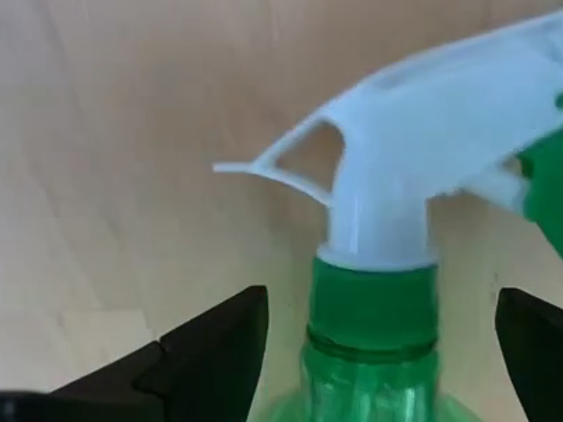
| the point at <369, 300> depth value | 95 mm |
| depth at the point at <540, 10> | 92 mm |
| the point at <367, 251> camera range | 95 mm |
